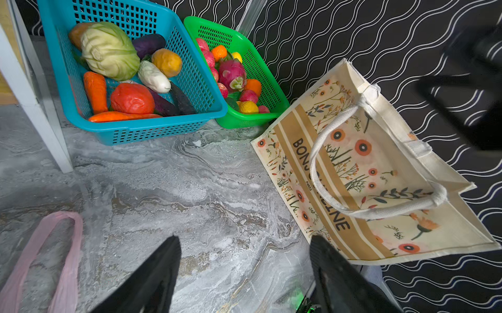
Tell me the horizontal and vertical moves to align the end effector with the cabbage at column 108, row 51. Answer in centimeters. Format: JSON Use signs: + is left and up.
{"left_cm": 24.6, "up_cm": 8.9}
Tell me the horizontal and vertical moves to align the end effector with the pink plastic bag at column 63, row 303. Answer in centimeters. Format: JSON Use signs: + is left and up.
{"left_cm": 20.8, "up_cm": -15.4}
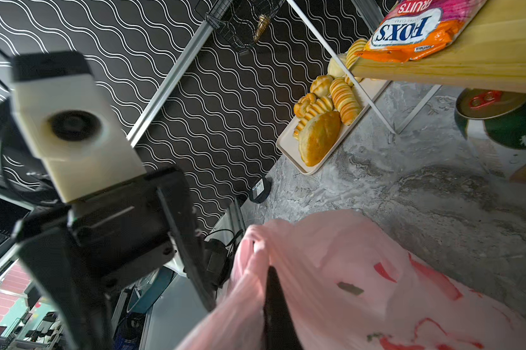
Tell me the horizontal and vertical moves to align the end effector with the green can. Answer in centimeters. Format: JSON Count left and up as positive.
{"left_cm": -23.3, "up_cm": 2.5}
